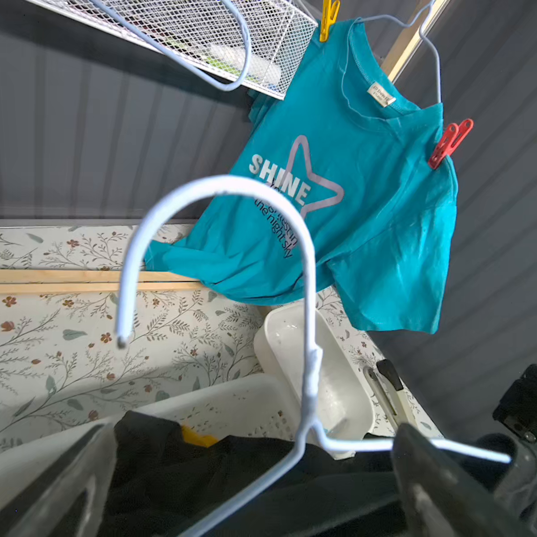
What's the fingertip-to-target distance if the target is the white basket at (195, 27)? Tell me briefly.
42.6 cm, roughly.
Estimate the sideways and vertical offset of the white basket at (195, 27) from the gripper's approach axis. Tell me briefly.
Move 6.7 cm to the left and 16.7 cm up.
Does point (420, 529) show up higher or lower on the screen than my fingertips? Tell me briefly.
In the picture, point (420, 529) appears lower than the fingertips.
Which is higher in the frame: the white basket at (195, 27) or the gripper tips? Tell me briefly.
The white basket at (195, 27) is higher in the frame.
